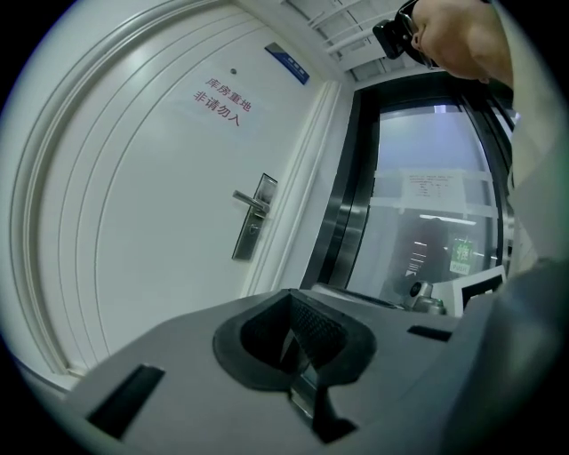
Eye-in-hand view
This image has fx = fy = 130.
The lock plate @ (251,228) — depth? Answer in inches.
18.3
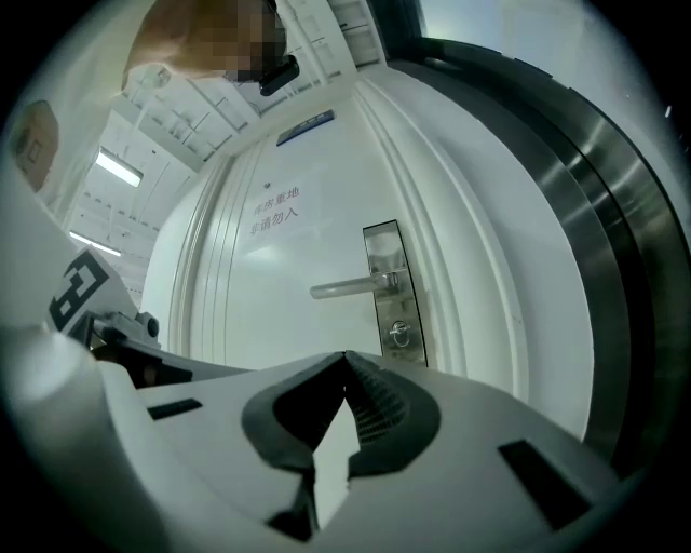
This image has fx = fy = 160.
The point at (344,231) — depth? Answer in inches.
13.1
